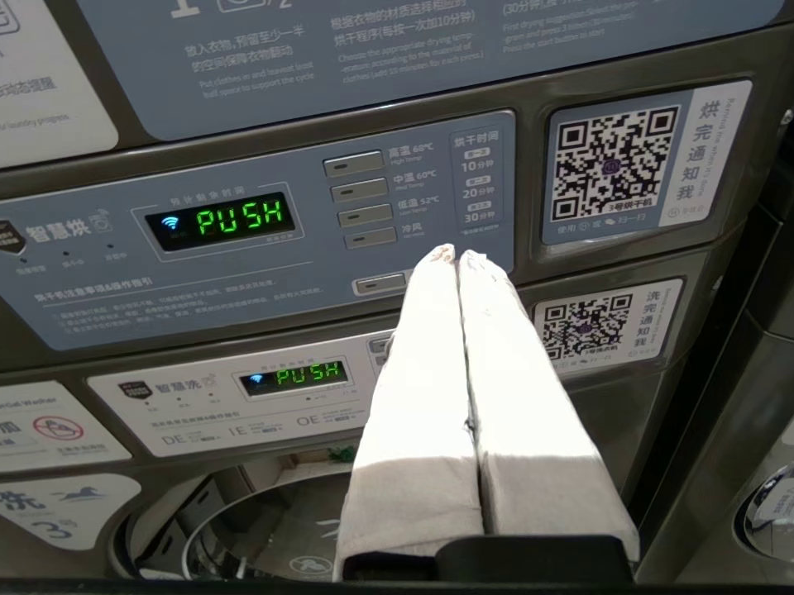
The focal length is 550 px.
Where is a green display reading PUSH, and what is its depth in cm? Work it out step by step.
Position in the image: (246, 217)
Opposite edges: (153, 234), (289, 210)
Span in pixels = sqrt((289 - 153)**2 + (234 - 210)**2) = 138 px
True span ~ 6.9 cm
Depth = focal length * true span / span in pixels = 550 * 6.9 / 138 = 27.5 cm
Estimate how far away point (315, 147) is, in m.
0.24
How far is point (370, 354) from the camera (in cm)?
35.6
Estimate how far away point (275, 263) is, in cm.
28.9
